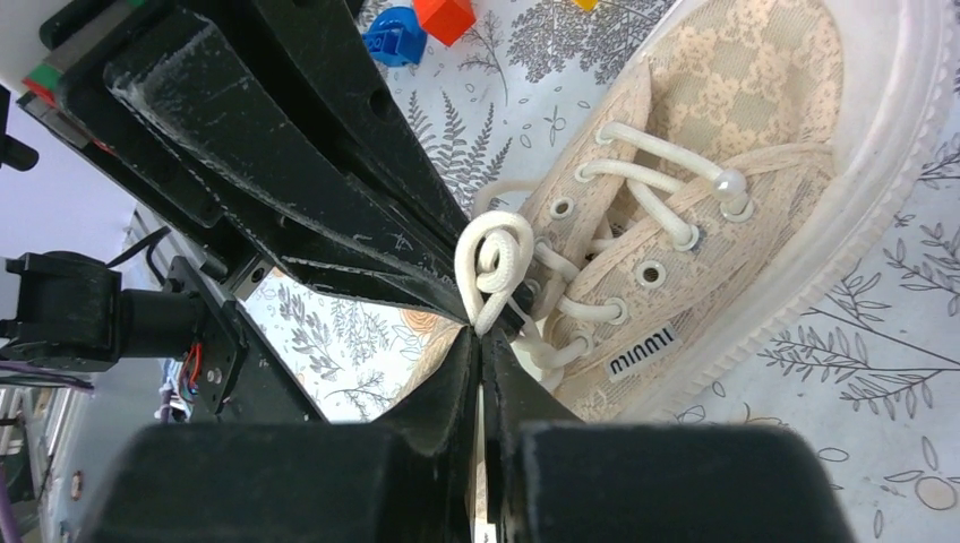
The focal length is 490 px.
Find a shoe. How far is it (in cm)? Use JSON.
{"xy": [721, 192], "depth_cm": 13.9}
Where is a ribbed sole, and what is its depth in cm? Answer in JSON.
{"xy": [735, 336], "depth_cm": 15.6}
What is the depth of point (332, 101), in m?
0.116
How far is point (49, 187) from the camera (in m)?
0.599
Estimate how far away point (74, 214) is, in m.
0.631
